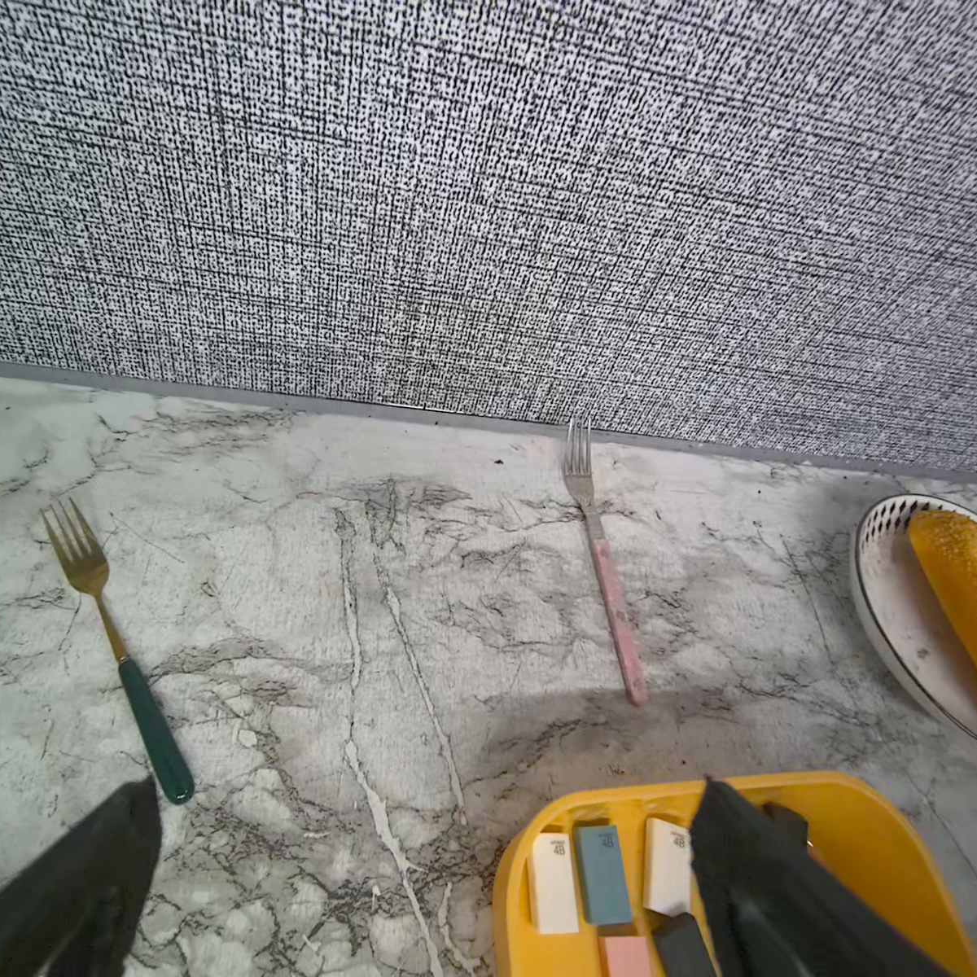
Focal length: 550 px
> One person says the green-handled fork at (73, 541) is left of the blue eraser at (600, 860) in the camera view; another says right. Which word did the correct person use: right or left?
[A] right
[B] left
B
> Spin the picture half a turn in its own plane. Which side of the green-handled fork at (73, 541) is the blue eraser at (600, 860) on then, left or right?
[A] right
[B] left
B
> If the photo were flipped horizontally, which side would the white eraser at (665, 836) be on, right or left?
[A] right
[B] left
B
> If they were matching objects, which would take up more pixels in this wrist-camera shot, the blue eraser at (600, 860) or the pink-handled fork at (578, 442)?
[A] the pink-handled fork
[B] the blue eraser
B
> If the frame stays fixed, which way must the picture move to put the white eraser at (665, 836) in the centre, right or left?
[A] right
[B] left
B
